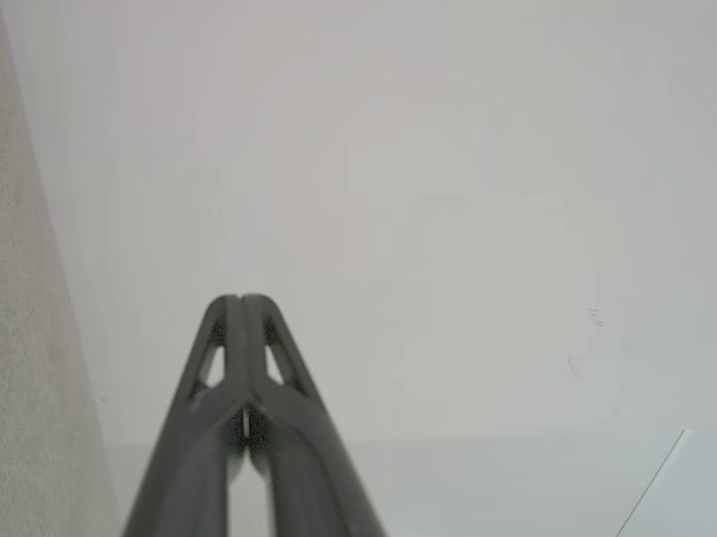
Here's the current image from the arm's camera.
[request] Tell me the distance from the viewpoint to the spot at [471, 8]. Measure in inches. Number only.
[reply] 18.9
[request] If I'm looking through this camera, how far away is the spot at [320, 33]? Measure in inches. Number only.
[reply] 19.1
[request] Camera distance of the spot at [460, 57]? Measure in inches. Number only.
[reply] 19.9
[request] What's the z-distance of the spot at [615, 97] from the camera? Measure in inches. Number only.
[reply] 21.0
